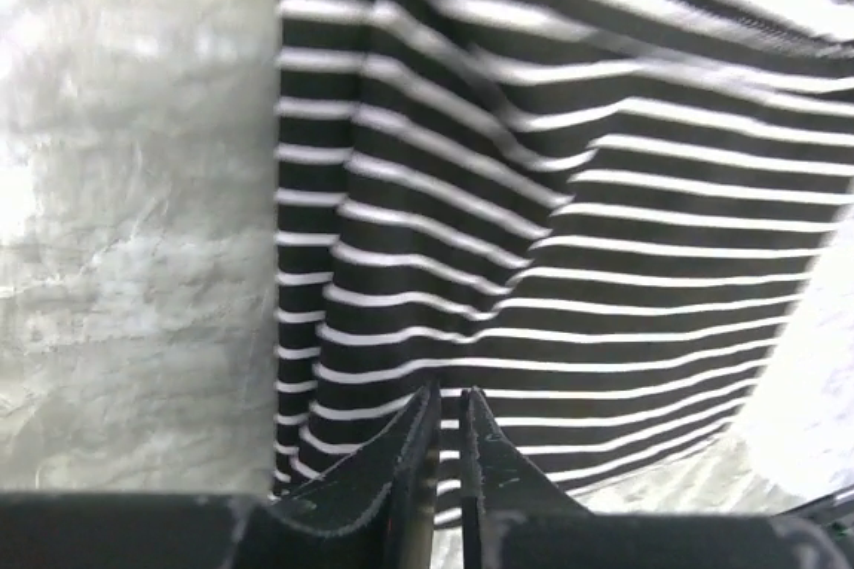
Are the gripper and the striped cloth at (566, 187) aligned to within 2 centimetres? True or false? Answer: False.
the depth at the striped cloth? Answer: 16.4 centimetres.
